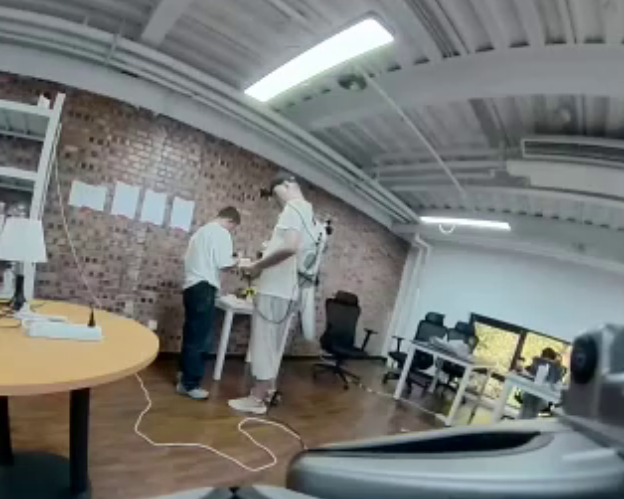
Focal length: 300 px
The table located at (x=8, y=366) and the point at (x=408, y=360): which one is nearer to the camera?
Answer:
The table located at (x=8, y=366)
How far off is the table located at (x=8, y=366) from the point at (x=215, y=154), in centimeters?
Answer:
293.7 cm
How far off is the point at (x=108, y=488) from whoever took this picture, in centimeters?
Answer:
81.1 cm
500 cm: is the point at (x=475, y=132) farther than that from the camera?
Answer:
No
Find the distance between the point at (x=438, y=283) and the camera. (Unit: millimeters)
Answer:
5529 mm
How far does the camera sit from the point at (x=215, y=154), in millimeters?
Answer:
3056 mm
